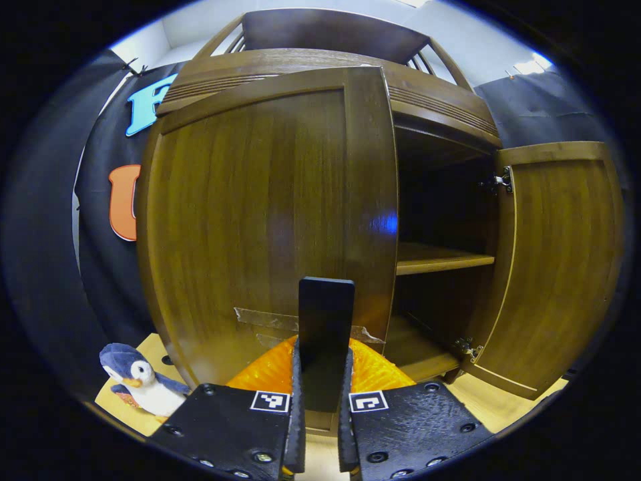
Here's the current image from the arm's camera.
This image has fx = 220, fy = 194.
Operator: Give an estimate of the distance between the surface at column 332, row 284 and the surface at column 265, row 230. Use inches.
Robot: around 3.9 inches
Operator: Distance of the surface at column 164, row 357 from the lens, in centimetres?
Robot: around 39.6 centimetres
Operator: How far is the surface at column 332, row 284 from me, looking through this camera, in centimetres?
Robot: around 10.6 centimetres
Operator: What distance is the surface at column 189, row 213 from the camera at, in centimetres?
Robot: around 18.2 centimetres
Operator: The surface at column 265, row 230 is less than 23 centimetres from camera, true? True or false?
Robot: true
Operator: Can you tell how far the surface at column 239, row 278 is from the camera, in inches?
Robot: around 7.3 inches
